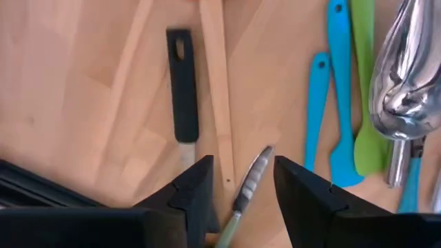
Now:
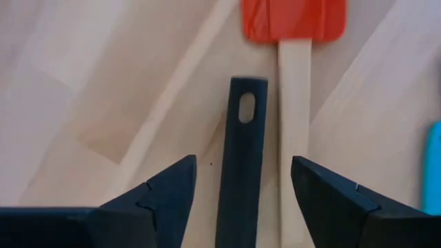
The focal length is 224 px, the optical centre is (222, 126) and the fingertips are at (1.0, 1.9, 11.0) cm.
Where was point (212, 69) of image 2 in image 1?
[158, 19]
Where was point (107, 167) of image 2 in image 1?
[103, 89]
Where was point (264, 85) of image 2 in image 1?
[189, 33]
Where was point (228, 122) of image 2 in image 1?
[169, 61]
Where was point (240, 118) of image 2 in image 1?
[178, 54]
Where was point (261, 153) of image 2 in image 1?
[194, 79]
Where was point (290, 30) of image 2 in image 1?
out of view
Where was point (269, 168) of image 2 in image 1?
[203, 88]
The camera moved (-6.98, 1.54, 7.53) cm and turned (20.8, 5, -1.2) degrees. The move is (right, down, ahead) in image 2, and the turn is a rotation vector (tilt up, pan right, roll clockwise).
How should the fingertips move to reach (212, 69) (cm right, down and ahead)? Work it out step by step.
In image 1: (158, 19)
Lens distortion: small
Corrected for the turn = (158, 19) rotated by (-20.8, -5, 1.2) degrees = (145, 105)
Disparity in x = 145 - 212 = -67 px
Pixels from centre = 145 - 222 = -77 px
Depth = (focal length · move right - pixels from centre · move ahead) / disparity = (224 · (-6.98) - (-77) · 7.53) / (-67) = (-1563.52 - (-579.81)) / (-67) = -983.71 / (-67) = 14.7 cm
Right of the camera = (x - centre x) · depth / focal length = (212 - 222) · 14.7 / 224 = -0.7 cm
Down from the camera = (y - centre y) · depth / focal length = (69 - 126) · 14.7 / 224 = -3.7 cm
Offset = (right, down, depth) - fingertips = (-0.7, -3.7, 14.7) - (1.0, 1.9, 11.0) = (-1.7, -5.6, 3.7) cm
Between the fingers? no
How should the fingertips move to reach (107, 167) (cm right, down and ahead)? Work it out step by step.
In image 1: (103, 89)
Lens distortion: small
Corrected for the turn = (103, 89) rotated by (-20.8, -5, 1.2) degrees = (76, 169)
Disparity in x = 76 - 107 = -31 px
Pixels from centre = 76 - 222 = -146 px
Depth = (focal length · move right - pixels from centre · move ahead) / disparity = (224 · (-6.98) - (-146) · 7.53) / (-31) = (-1563.52 - (-1099.38)) / (-31) = -464.14 / (-31) = 15.0 cm
Right of the camera = (x - centre x) · depth / focal length = (107 - 222) · 15.0 / 224 = -7.7 cm
Down from the camera = (y - centre y) · depth / focal length = (167 - 126) · 15.0 / 224 = 2.7 cm
Offset = (right, down, depth) - fingertips = (-7.7, 2.7, 15.0) - (1.0, 1.9, 11.0) = (-8.7, 0.8, 4.0) cm
Between the fingers? no
